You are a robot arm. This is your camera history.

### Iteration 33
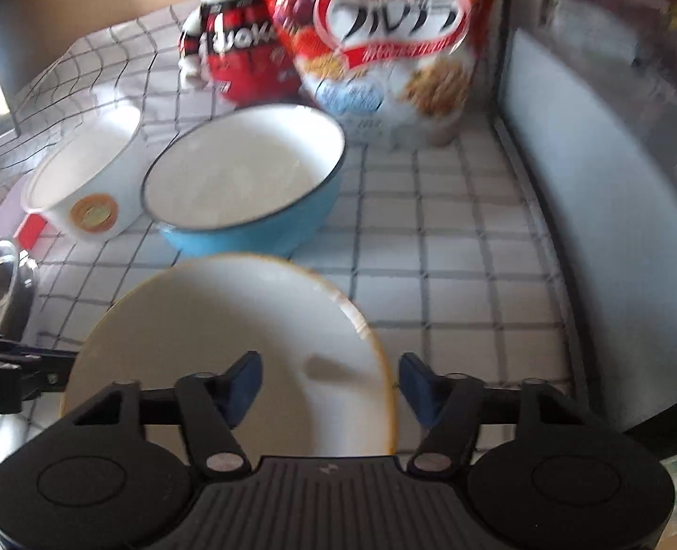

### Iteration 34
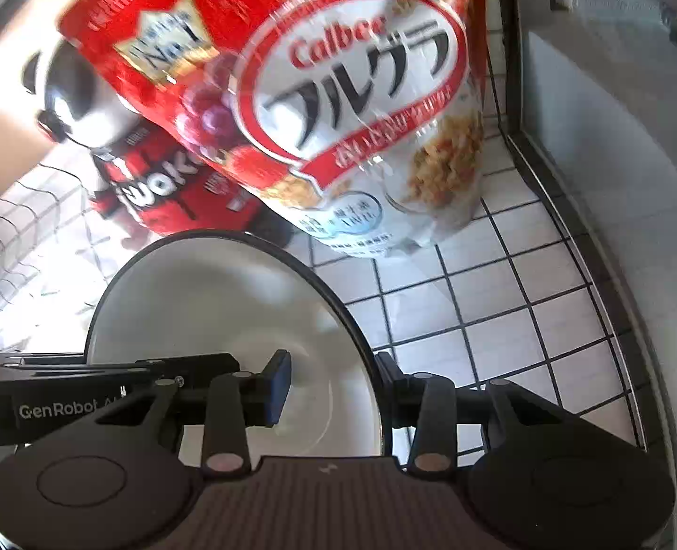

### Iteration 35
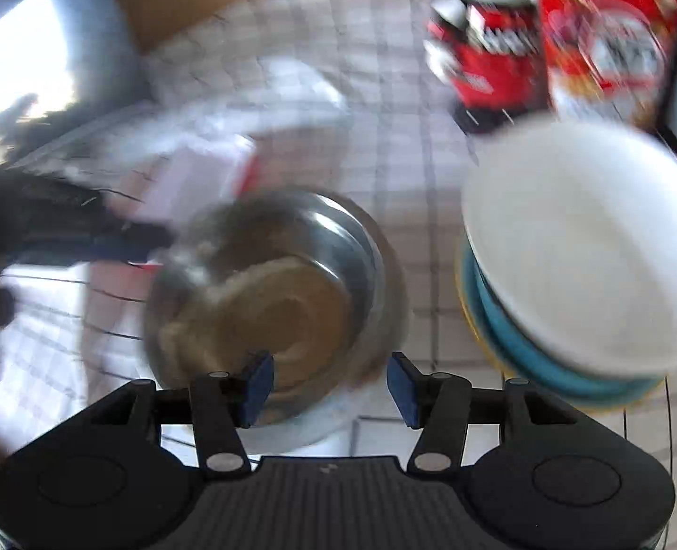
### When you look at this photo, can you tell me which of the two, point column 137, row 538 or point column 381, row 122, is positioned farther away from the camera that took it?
point column 381, row 122

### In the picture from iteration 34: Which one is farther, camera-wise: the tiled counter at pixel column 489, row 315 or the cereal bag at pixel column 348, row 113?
the tiled counter

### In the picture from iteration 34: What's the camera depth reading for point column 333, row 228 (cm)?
22.0 cm

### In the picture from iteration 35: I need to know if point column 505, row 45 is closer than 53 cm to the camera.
yes

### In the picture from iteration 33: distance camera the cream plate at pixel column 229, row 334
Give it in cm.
15.7 cm

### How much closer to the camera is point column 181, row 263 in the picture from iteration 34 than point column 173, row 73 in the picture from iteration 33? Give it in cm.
21.9 cm

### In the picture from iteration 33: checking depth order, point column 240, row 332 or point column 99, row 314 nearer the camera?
point column 240, row 332

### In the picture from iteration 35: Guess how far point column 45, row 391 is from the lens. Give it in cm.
26.3 cm

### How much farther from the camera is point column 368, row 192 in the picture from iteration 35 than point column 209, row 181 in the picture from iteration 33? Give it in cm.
7.1 cm

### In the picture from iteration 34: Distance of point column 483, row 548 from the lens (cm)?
3.5 cm

